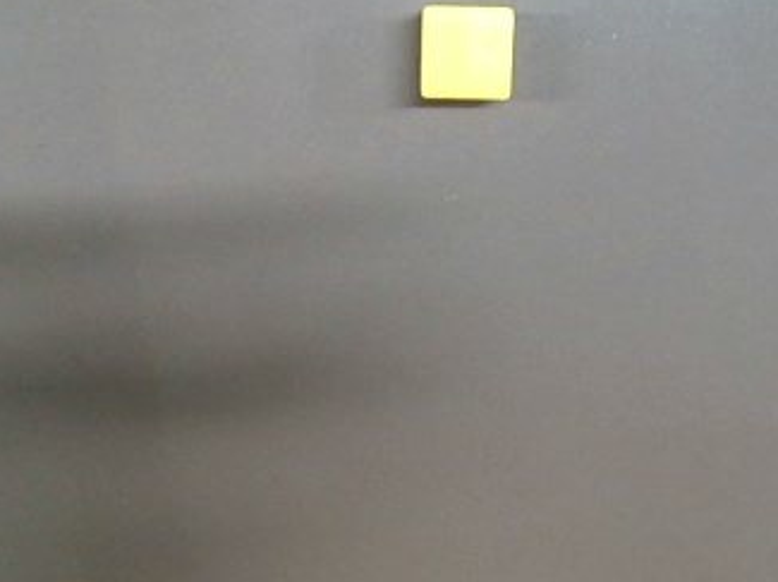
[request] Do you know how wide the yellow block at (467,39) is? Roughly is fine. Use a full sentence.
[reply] Width-wise, the yellow block at (467,39) comes in at 5 centimetres.
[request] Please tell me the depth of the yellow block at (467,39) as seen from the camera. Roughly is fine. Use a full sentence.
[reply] Relative to the camera, the yellow block at (467,39) sits at a depth of 51 centimetres.
